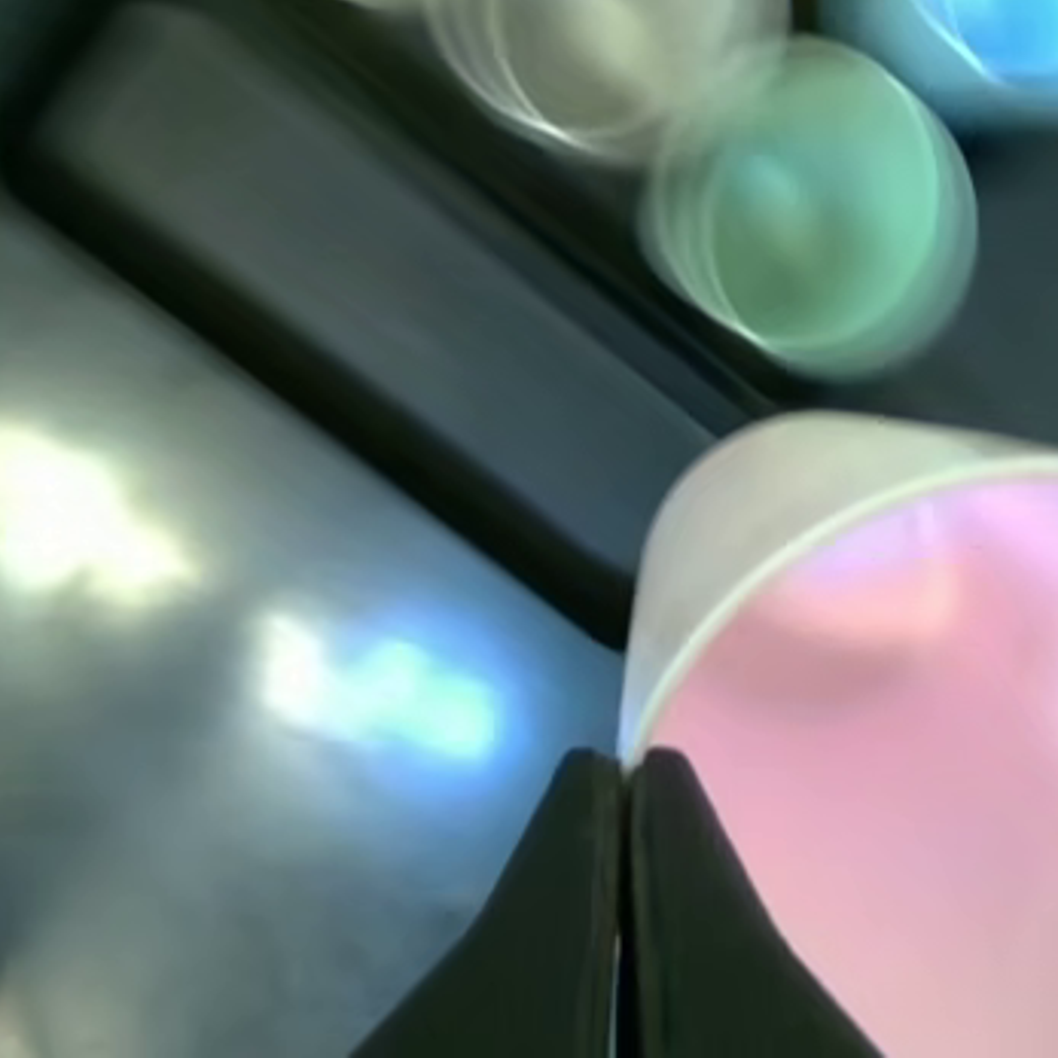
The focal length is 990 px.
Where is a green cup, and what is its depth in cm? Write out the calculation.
Location: (812, 208)
Opposite edges: (736, 330), (908, 89)
Size in the image = √((908 − 736)² + (330 − 89)²) = 296 px
Actual size ≈ 9.3 cm
Distance from the camera = focal length × actual size ÷ size in the image = 990 × 9.3 ÷ 296 = 31.1 cm
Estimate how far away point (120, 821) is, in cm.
34.0
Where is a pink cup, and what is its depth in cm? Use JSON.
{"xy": [1007, 672], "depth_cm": 14.7}
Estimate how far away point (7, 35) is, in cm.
29.8
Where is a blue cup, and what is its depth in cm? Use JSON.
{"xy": [1029, 41], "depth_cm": 30.0}
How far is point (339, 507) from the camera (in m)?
0.34
